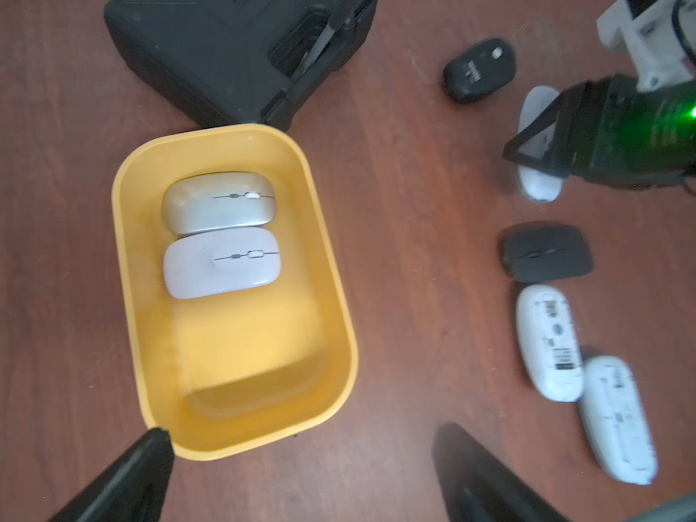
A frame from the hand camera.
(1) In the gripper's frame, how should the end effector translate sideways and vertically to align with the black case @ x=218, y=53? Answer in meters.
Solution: To line the gripper up with the black case @ x=218, y=53 in its own frame, it should move 0.085 meters left and 0.135 meters up.
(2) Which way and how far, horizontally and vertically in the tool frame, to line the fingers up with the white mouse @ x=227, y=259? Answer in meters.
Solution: Move 0.075 meters left and 0.030 meters down.
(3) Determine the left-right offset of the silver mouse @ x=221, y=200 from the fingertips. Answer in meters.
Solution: 0.083 meters left.
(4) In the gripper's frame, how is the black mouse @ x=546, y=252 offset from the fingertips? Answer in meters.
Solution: You'd move 0.277 meters right, 0.049 meters down and 0.246 meters forward.
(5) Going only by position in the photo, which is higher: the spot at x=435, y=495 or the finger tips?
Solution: In the photo, the finger tips appear higher than the spot at x=435, y=495.
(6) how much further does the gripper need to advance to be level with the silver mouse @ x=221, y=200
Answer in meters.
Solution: 0.222 meters or so.
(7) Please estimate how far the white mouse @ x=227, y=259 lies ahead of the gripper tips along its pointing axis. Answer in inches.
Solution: Close to 7.4 inches.
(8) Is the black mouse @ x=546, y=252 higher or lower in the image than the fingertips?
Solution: The black mouse @ x=546, y=252 is higher in the image.
